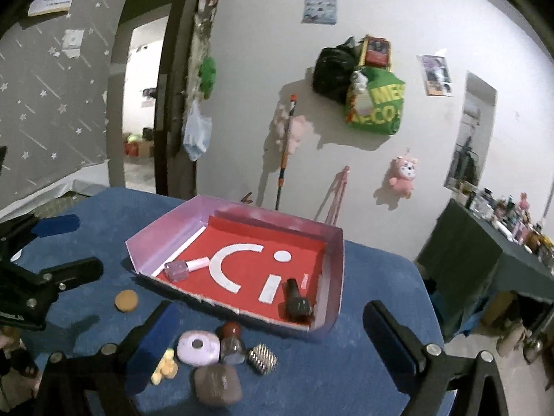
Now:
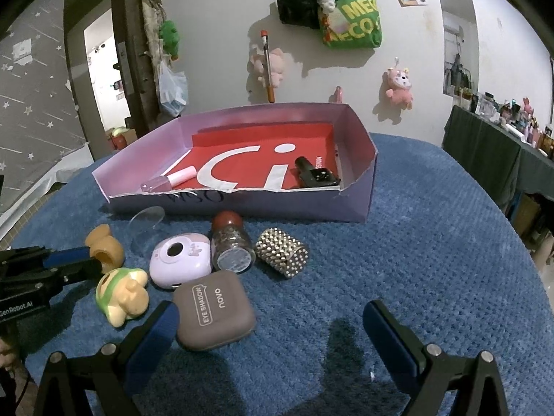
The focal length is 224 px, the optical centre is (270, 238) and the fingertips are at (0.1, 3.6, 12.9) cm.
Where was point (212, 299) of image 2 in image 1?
[218, 382]
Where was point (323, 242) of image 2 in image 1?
[289, 355]
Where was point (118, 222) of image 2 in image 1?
[142, 290]
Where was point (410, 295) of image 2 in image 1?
[333, 399]
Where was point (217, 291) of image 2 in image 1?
[223, 379]
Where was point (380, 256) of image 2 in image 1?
[323, 371]
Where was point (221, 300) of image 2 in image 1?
[225, 384]
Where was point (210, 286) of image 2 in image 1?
[218, 374]
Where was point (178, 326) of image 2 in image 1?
[197, 392]
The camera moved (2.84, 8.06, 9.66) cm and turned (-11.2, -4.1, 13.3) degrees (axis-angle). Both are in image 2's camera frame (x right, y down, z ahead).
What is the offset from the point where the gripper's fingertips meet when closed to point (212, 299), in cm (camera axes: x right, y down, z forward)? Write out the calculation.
Match in image 1: (218, 382)
Lens distortion: large, but it has little effect on this depth
Corrected for the turn = (218, 382) rotated by (11.2, 4.1, -13.3) degrees = (265, 331)
Shift in x = 265 − 212 = 53 px
Pixels from centre = 265 − 270 = -5 px
Depth = (focal length × move right − pixels from centre × move ahead) ÷ shift = (224 × 2.84 − (-5) × 9.66) ÷ 53 = (636.16 − (-48.3)) ÷ 53 = 684.46 ÷ 53 = 12.9 cm
Right of the camera ≈ -3.5 cm
Down from the camera ≈ 3.7 cm
From the fingertips = (right, down, depth) − fingertips = (-3.5, 3.7, 12.9) − (0.1, 3.6, 12.9) = (-3.6, 0.1, 0.0) cm
Between the fingers? maybe
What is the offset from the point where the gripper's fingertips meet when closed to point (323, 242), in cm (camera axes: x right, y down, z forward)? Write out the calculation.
Match in image 1: (289, 355)
Lens distortion: too large to triangulate
Estimated depth ≈ 17.7 cm
Right of the camera = (x − centre x) × depth ÷ focal length = (323 − 270) × 17.7 ÷ 224 = 4.2 cm
Down from the camera = (y − centre y) × depth ÷ focal length = (242 − 238) × 17.7 ÷ 224 = 0.3 cm
From the fingertips = (right, down, depth) − fingertips = (4.2, 0.3, 17.7) − (0.1, 3.6, 12.9) = (4.1, -3.3, 4.8) cm
Between the fingers? no
